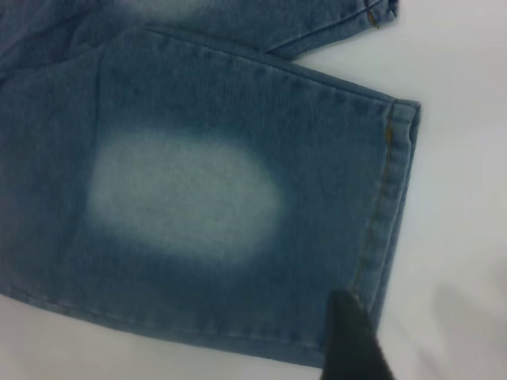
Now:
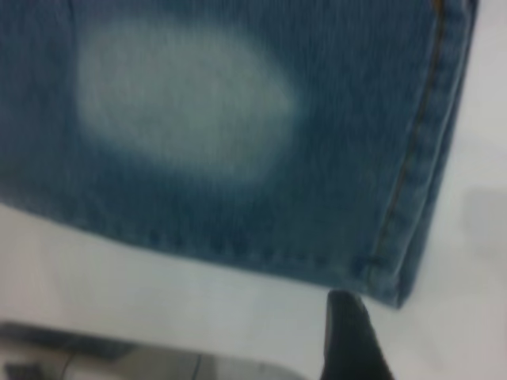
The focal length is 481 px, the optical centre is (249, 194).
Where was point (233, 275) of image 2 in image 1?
[179, 362]
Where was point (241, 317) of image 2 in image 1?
out of view
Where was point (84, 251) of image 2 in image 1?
[35, 329]
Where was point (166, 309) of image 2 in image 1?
out of view
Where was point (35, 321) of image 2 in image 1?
out of view
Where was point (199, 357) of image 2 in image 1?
out of view
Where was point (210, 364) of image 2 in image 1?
out of view
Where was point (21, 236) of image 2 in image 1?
out of view
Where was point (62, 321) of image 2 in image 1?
out of view
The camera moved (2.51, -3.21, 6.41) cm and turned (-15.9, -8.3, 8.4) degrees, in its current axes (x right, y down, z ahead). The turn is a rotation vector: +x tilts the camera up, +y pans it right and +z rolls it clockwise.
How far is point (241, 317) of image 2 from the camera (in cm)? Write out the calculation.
Same point in image 1: out of view, so can't triangulate
Depth by eye ≈ 33.1 cm
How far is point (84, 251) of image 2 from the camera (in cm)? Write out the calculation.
Same point in image 1: (35, 329)
Lens distortion: small
Without the rotation = (35, 329) rotated by (15.9, 8.3, -8.4) degrees = (132, 211)
Disparity in x = 132 - 84 = 48 px
Pixels from centre = 132 - 249 = -117 px
Depth = (focal length · move right - pixels from centre · move ahead) / disparity = (481 · 2.51 - (-117) · 6.41) / 48 = (1207.31 - (-749.97)) / 48 = 1957.28 / 48 = 40.8 cm
